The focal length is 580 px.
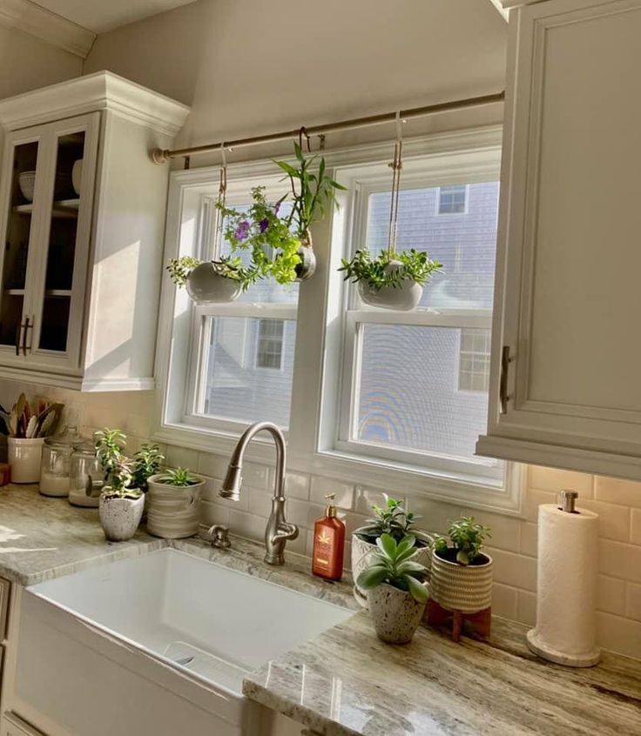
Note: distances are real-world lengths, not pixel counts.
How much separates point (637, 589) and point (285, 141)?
5.44ft

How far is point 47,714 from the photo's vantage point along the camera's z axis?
1461mm

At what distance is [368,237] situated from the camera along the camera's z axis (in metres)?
1.90

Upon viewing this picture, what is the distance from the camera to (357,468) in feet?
5.67

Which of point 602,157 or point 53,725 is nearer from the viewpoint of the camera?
point 602,157

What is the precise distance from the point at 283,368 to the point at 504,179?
1.07 metres

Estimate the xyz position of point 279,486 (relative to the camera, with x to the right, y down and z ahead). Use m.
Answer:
(-0.12, 0.36, 1.75)

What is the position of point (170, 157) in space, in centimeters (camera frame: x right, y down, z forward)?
(-57, -80, 220)

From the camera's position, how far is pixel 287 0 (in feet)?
6.61

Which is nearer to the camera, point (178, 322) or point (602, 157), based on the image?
point (602, 157)

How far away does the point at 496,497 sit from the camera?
151 cm

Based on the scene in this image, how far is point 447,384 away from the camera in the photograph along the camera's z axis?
172 centimetres

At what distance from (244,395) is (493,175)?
1.13 metres

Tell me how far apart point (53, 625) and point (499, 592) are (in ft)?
3.73

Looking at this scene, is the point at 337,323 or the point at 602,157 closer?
the point at 602,157

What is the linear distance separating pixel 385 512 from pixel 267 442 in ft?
1.78

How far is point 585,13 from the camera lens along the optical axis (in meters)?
1.13

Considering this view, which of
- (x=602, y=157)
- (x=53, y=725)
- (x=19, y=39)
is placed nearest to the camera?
(x=602, y=157)

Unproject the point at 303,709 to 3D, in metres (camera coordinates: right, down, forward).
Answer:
(-0.03, 0.61, 1.04)

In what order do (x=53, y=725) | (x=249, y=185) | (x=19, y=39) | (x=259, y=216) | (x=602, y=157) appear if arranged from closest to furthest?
(x=602, y=157)
(x=53, y=725)
(x=259, y=216)
(x=249, y=185)
(x=19, y=39)

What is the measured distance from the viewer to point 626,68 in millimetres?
1078

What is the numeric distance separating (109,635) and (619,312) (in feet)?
4.25

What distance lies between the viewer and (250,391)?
2.15 metres
